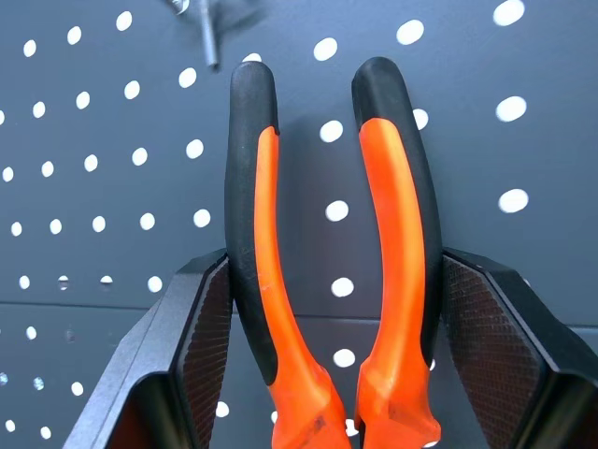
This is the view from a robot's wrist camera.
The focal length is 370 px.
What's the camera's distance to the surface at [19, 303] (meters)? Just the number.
0.17
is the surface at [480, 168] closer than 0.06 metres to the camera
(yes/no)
No
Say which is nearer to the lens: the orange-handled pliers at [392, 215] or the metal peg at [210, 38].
orange-handled pliers
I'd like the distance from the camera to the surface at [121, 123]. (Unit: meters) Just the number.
0.14
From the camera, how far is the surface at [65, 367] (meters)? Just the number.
0.17
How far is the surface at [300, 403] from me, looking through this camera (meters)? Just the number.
0.08
